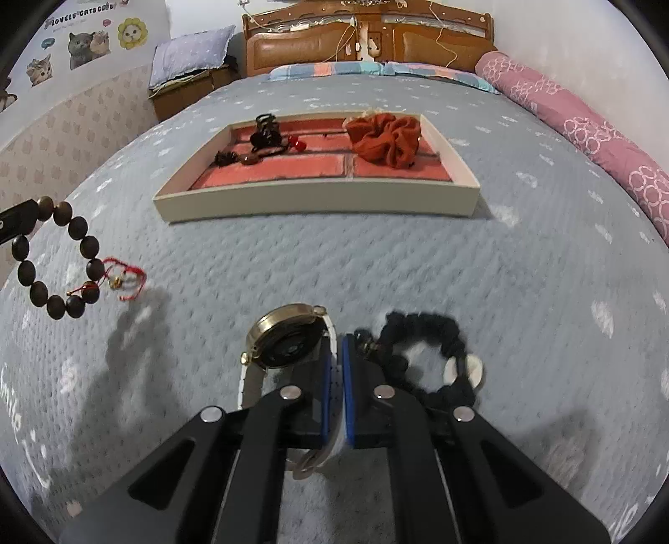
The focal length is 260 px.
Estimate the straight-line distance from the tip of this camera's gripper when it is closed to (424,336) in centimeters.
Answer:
5.6

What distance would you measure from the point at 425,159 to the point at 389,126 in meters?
0.06

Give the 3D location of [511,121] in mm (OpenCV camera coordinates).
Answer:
(511, -443, 518)

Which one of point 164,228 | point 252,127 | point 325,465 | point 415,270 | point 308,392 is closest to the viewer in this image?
point 308,392

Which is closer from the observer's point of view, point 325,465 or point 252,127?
point 325,465

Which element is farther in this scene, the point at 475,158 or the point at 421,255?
the point at 475,158

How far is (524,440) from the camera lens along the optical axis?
9.5 centimetres

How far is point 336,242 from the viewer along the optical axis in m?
0.20

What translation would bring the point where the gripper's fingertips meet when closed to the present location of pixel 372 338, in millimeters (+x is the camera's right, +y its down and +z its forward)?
(20, -1, 11)

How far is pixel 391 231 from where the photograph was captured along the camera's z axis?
0.21 meters

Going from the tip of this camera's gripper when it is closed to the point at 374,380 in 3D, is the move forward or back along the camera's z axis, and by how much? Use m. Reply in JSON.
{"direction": "back", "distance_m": 0.047}

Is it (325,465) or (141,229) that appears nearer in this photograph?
(325,465)

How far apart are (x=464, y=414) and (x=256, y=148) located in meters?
0.39

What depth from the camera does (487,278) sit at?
173 millimetres

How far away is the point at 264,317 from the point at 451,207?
0.19 meters

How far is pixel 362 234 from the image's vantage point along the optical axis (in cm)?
20.7

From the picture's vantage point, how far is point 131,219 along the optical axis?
259mm

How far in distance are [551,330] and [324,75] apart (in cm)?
142.7

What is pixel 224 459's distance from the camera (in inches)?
2.06

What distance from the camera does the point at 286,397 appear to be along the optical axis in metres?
0.07

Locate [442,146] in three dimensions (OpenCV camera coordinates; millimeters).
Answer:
(137, -164, 280)

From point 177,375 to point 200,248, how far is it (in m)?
0.12

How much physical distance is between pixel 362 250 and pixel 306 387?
0.13 m

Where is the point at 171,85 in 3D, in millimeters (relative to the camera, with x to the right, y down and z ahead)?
(-1162, -1344, 1167)

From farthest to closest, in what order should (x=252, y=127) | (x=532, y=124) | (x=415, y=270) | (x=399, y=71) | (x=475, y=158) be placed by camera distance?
(x=399, y=71), (x=532, y=124), (x=252, y=127), (x=475, y=158), (x=415, y=270)

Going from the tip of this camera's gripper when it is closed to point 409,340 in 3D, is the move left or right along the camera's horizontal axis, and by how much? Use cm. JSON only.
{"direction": "right", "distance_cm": 4.4}

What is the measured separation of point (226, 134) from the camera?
1.181 feet
